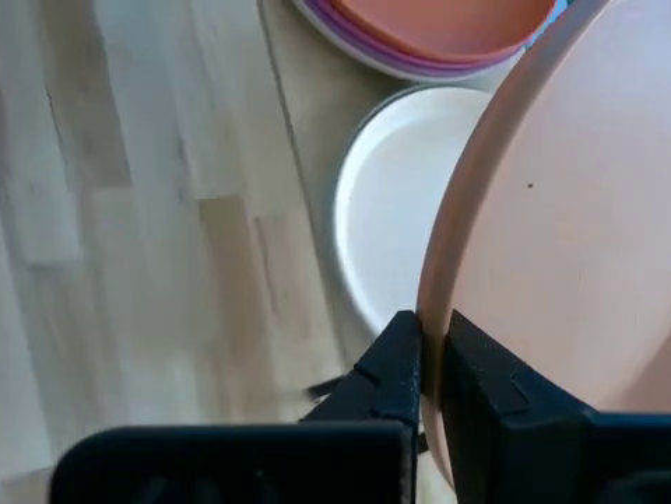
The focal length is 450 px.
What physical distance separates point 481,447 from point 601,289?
0.345ft

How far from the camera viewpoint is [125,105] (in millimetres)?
385

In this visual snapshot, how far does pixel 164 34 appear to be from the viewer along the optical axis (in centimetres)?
39.9

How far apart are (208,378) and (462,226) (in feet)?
1.122

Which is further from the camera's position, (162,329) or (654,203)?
(162,329)

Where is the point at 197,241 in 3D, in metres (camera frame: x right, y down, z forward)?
(-0.113, -0.009, 0.394)

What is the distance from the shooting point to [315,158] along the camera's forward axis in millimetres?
283

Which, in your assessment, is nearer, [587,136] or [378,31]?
[587,136]

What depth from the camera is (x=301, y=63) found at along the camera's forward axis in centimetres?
28.3

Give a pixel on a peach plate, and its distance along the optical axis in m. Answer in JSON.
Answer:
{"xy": [628, 224], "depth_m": 0.141}

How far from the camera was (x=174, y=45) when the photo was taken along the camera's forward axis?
40.1cm

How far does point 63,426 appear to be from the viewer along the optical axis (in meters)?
0.354

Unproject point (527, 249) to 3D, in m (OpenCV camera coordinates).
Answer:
(0.055, -0.001, 0.124)

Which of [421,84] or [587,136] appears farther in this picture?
[421,84]

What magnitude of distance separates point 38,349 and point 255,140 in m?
0.232

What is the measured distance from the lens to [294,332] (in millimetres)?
414

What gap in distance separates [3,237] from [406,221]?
290 millimetres

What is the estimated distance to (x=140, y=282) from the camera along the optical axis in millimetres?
378
